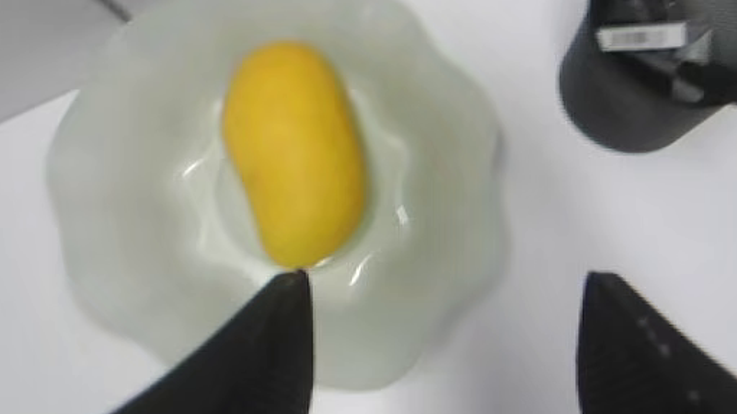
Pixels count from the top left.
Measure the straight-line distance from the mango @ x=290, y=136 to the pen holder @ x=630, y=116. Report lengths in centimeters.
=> 16.1 centimetres
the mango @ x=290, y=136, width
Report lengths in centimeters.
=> 6.2 centimetres
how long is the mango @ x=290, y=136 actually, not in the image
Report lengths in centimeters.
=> 10.8 centimetres
